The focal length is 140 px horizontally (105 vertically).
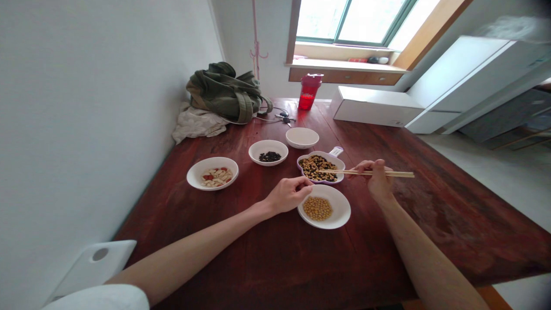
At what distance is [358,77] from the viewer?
1646 millimetres

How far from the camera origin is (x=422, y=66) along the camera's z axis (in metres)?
1.481

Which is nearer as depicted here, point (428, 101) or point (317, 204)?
point (317, 204)

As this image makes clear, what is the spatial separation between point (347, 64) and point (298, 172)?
2.130m

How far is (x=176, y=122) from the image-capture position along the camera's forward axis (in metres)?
0.522

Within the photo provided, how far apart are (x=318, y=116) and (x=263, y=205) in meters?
0.611

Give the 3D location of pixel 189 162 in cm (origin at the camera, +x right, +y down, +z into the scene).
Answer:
(-26.8, 3.0, 44.5)

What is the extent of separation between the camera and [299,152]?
484mm

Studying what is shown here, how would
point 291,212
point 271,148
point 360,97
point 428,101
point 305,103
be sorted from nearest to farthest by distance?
point 291,212 < point 271,148 < point 360,97 < point 305,103 < point 428,101

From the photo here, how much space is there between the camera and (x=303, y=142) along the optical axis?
1.490 ft

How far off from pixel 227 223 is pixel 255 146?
262 mm

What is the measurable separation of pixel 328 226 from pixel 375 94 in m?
0.764

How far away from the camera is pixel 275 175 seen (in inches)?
16.78

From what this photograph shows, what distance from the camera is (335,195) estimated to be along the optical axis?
1.098ft

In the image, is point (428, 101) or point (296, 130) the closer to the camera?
point (296, 130)

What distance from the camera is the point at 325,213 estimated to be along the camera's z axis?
1.093 ft

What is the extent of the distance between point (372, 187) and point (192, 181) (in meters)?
0.422

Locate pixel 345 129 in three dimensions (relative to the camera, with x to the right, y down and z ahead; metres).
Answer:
(0.320, -0.155, 0.610)

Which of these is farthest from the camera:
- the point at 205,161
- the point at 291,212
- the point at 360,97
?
the point at 360,97

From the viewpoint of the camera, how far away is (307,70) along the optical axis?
1.544 metres

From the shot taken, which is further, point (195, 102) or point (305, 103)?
point (305, 103)

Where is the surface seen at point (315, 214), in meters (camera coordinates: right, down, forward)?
(0.096, 0.188, 0.329)

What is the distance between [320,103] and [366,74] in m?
1.480
